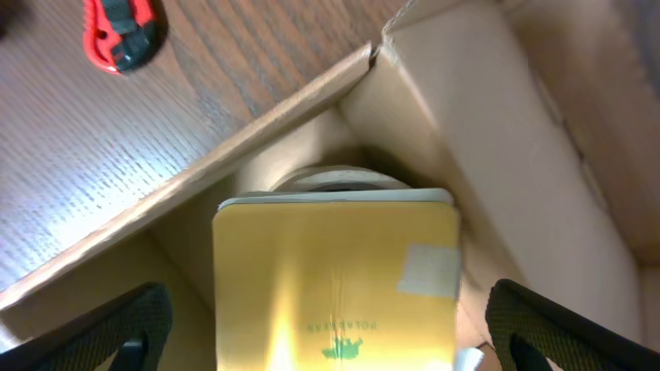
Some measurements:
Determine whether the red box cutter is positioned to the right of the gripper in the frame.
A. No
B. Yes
A
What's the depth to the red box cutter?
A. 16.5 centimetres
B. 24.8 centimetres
A
